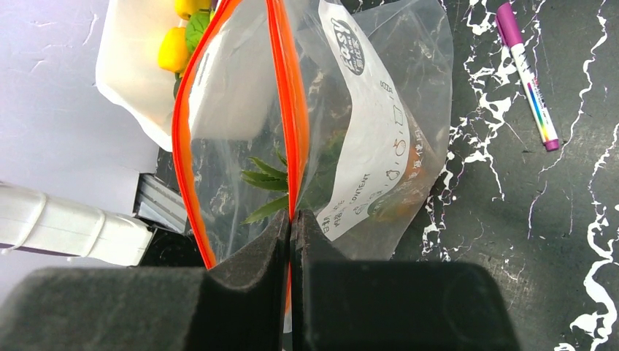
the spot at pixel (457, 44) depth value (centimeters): 32.3
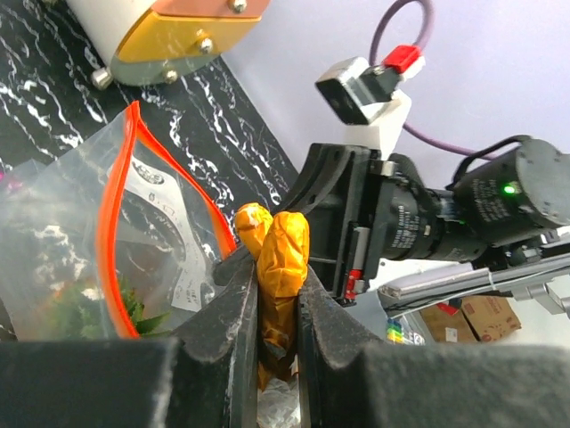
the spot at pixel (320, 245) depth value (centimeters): 25.3
